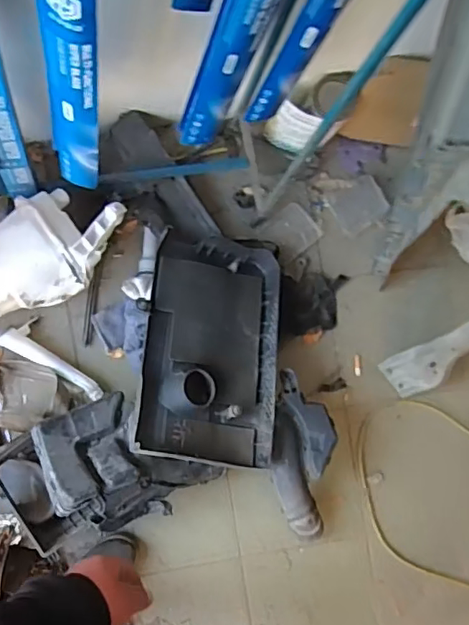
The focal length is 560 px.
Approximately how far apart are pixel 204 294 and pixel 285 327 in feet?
0.808

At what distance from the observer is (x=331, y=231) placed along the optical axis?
141.0 centimetres

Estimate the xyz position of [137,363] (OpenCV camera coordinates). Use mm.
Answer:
(-217, 113, 1219)

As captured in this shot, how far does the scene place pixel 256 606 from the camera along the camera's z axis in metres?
1.230

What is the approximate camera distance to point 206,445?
111.4 centimetres

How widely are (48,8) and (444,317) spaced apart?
3.894 ft

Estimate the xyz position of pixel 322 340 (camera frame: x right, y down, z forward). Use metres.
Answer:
(0.199, 0.072, 1.374)

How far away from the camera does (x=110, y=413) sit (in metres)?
1.123

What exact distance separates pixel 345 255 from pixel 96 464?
76.0 cm

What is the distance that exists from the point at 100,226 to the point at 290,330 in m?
0.510

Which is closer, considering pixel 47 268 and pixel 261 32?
pixel 261 32

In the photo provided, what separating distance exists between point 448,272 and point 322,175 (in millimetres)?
384

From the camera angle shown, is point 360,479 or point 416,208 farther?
point 360,479

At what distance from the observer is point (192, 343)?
3.864 feet

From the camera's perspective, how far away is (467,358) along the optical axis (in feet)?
4.669

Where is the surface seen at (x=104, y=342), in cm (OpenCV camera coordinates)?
(-29.5, 6.8, 123.3)

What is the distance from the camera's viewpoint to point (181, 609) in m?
1.189

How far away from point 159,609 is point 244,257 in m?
0.815

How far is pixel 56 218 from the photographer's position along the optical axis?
1099 mm

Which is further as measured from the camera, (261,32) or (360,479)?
(360,479)

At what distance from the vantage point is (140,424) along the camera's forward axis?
1.092 m

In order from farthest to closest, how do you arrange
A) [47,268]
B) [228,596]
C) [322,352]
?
[322,352]
[228,596]
[47,268]

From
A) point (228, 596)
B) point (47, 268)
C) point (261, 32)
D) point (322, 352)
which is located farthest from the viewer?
point (322, 352)
